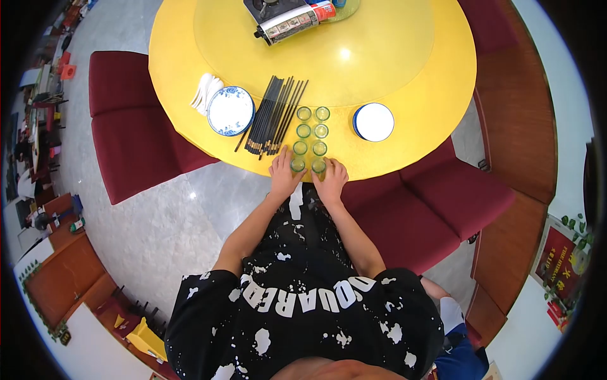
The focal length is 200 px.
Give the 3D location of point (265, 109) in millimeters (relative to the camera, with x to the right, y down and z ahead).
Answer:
(-117, -254, 593)

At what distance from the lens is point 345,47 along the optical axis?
0.528 meters

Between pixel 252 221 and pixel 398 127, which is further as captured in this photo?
pixel 398 127

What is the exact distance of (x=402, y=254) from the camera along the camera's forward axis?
0.704 m

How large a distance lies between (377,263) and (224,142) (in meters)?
0.593

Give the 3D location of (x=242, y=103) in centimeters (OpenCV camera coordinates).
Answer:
(-18.8, -26.5, 55.6)

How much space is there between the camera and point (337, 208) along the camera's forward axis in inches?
22.28

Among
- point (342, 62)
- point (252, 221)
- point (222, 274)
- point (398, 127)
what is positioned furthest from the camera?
point (398, 127)

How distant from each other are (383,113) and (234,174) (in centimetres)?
124.5

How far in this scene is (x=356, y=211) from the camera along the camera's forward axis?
104.6 cm

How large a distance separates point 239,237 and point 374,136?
1.467 feet

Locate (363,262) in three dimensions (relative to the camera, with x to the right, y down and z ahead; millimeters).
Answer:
(154, 186, 448)

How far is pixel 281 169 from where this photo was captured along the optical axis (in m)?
0.597

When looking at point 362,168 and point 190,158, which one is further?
point 190,158

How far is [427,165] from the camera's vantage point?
830 millimetres

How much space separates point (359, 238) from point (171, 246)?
2051 mm

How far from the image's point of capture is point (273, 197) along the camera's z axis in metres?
0.564

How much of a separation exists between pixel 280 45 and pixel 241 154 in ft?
1.316

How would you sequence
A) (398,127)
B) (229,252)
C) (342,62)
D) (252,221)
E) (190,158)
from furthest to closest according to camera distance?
(190,158) > (398,127) > (342,62) > (252,221) > (229,252)

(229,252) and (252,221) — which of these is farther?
(252,221)

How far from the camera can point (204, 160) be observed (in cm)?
84.1

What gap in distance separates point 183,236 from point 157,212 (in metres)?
0.385

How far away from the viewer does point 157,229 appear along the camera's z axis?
1648 mm
